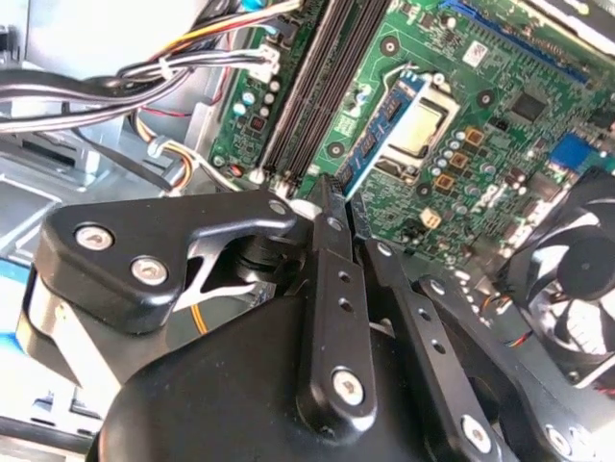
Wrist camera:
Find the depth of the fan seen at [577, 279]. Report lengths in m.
0.210
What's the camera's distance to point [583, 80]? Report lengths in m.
0.242
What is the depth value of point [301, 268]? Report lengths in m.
0.117
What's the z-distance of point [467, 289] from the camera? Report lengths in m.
0.322
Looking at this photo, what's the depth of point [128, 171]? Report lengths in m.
0.226
